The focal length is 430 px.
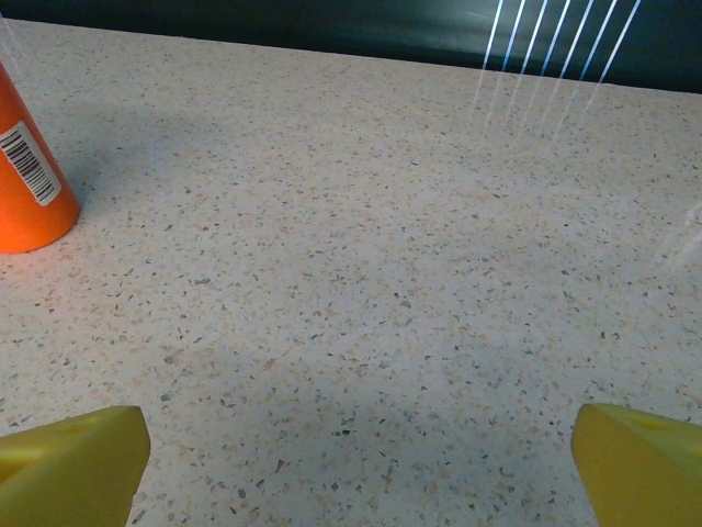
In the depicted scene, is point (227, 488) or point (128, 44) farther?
point (128, 44)

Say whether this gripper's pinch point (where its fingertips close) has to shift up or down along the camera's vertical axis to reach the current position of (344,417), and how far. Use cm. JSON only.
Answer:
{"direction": "down", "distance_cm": 2.5}

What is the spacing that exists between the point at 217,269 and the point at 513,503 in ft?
0.545

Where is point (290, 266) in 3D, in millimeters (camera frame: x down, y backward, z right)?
(-1, -223, -32)

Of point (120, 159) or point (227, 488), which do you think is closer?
point (227, 488)

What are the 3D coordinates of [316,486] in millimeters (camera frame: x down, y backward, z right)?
(79, -154, -13)

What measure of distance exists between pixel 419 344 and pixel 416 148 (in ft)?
0.519

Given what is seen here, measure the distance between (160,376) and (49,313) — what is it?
67 mm

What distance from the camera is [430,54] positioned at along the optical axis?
0.416 meters

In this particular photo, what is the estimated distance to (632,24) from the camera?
369 mm

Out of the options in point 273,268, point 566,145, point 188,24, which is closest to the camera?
point 273,268

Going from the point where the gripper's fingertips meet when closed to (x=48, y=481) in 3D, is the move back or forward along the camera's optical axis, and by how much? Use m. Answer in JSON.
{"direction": "back", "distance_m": 0.028}

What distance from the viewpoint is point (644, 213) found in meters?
0.265

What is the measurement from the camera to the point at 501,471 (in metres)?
0.160

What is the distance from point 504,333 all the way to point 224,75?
30.9 cm

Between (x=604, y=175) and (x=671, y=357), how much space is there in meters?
0.142

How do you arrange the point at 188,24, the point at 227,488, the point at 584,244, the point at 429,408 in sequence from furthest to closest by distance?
the point at 188,24 > the point at 584,244 > the point at 429,408 > the point at 227,488

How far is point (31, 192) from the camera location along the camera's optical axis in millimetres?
205

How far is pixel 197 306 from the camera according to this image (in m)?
0.204

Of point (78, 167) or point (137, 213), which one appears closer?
point (137, 213)

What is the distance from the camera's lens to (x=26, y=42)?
0.387 meters

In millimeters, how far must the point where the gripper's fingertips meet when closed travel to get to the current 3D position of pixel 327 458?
78

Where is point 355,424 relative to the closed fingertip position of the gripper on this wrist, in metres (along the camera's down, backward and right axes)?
(0.027, -0.077, 0.000)

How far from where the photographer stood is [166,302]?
20.5cm

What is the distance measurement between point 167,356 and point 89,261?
0.076 m

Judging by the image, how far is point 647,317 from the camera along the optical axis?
0.692ft

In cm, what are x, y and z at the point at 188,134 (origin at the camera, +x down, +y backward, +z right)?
(-9.4, -30.0, -11.6)
